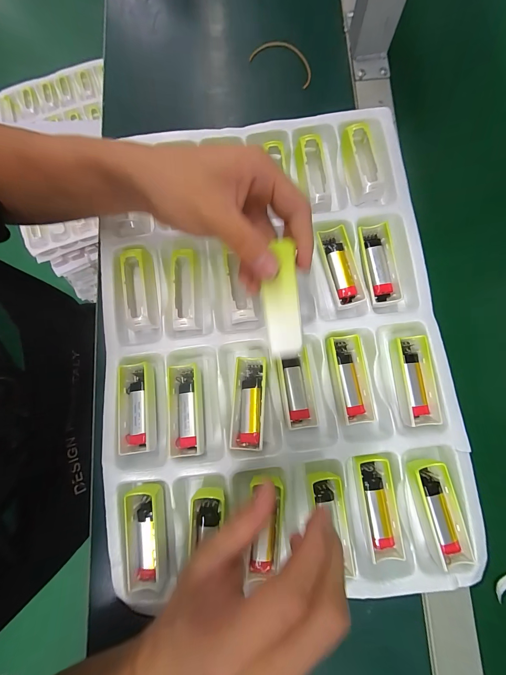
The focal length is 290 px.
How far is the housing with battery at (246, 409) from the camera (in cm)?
26.1
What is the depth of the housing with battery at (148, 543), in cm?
25.2
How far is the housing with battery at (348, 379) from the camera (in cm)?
27.6
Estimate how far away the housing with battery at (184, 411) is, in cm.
26.8
